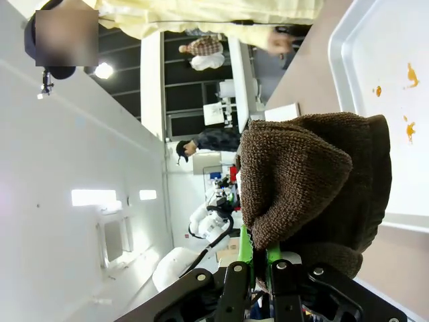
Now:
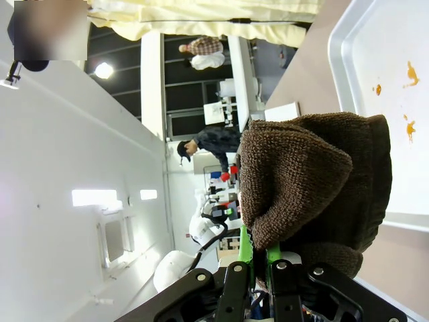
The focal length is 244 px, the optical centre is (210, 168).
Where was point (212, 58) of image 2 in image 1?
[212, 59]
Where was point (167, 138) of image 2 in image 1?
[167, 138]
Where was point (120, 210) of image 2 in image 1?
[120, 210]
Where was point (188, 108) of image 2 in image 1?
[187, 108]
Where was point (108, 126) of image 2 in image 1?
[108, 126]
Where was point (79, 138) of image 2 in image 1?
[79, 138]
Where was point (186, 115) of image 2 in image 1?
[186, 115]
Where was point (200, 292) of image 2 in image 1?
on the gripper
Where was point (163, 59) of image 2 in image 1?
[163, 59]
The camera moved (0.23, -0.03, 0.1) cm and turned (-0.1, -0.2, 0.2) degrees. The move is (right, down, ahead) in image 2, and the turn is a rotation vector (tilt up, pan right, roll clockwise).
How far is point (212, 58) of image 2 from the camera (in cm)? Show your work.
Match in image 1: (212, 59)
Lens distortion: too large to triangulate
Depth ≈ 513.0 cm
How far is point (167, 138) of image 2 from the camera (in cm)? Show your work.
Match in image 1: (167, 138)
Lens distortion: small
With the camera's turn undone = (167, 138) rotated by (0.1, 0.2, -0.2) degrees = (168, 138)
Disparity in x = 168 - 167 = 1 px, too small to triangulate
Depth ≈ 662.3 cm
